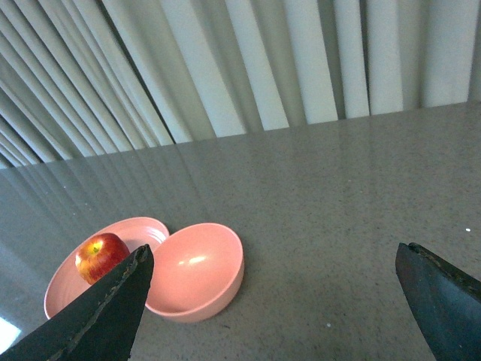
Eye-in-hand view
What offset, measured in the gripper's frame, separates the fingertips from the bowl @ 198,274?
2.6in left / 9.4in down / 8.4in forward
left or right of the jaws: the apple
left
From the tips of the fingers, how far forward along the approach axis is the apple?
about 9.2in
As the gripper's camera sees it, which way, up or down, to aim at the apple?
down
